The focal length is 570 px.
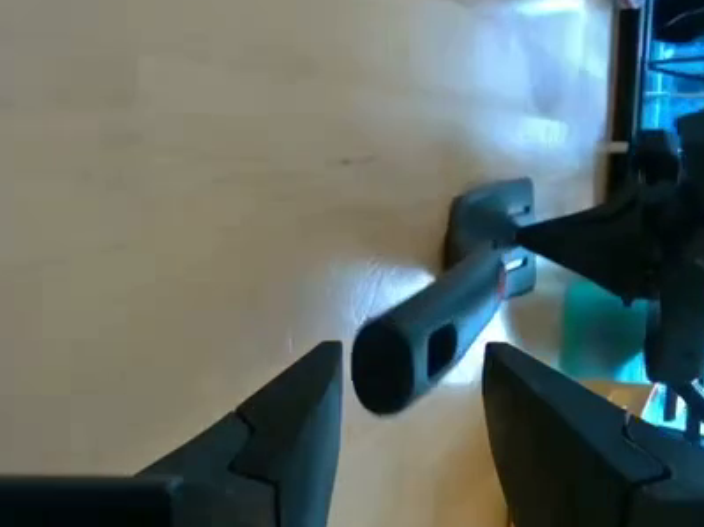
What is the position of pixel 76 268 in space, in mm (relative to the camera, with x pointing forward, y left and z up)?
(131, 63, -1)

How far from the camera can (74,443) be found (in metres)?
0.14

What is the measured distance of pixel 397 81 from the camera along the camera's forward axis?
0.24 metres

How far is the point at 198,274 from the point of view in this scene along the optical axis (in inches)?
6.35

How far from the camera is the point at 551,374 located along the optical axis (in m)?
0.09

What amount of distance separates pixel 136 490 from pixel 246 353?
148 millimetres

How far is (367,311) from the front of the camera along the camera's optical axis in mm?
239

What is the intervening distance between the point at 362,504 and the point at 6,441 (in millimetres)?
167

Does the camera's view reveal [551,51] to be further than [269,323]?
Yes

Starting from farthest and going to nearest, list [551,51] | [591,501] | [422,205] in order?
[551,51]
[422,205]
[591,501]

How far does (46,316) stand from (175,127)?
0.06 meters

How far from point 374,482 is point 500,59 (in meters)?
0.24

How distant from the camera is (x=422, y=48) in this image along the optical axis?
256 mm

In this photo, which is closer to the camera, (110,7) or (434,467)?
(110,7)

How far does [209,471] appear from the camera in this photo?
59 millimetres

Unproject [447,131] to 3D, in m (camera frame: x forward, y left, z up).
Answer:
(0.285, -0.048, 0.066)

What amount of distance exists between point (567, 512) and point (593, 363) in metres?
0.47

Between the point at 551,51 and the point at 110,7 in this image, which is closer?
the point at 110,7

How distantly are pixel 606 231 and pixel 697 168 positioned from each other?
0.07m

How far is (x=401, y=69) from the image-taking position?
0.794 feet

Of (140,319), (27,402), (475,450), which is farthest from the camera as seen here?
(475,450)

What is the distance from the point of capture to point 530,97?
388 mm

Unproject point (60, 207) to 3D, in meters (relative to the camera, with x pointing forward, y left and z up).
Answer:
(0.127, 0.065, 0.013)
